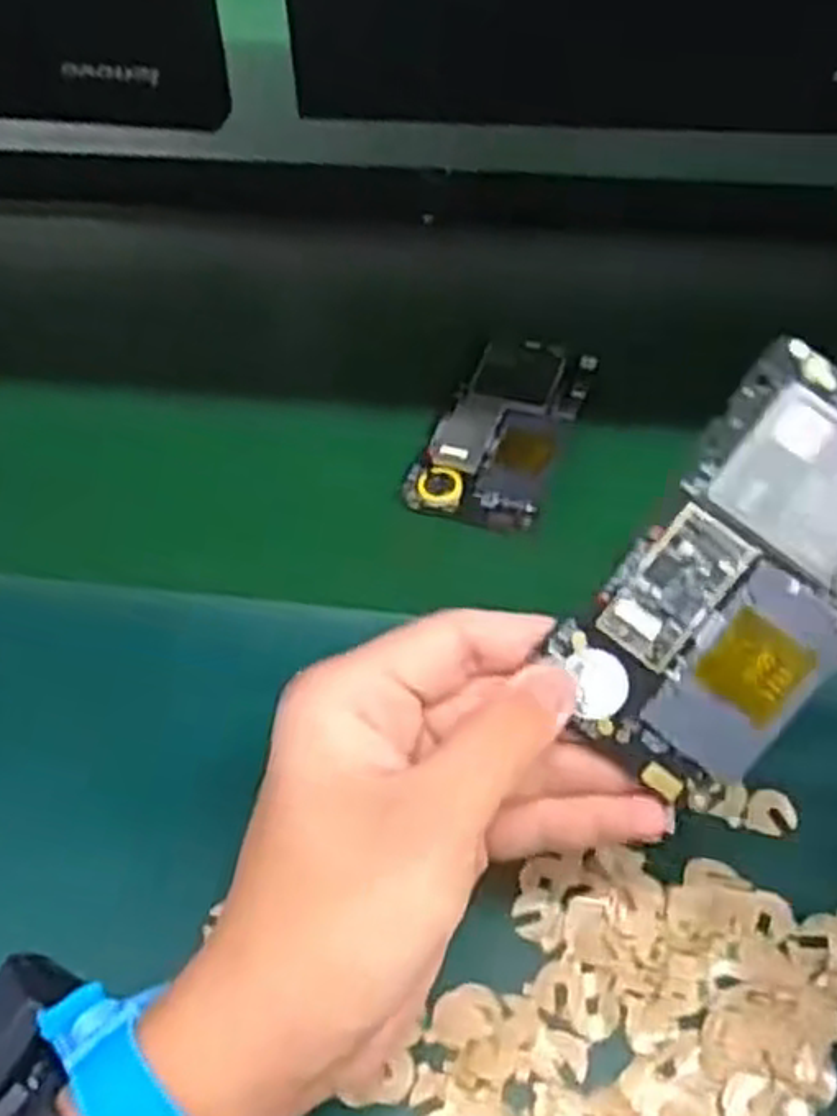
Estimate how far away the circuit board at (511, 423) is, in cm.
52.6
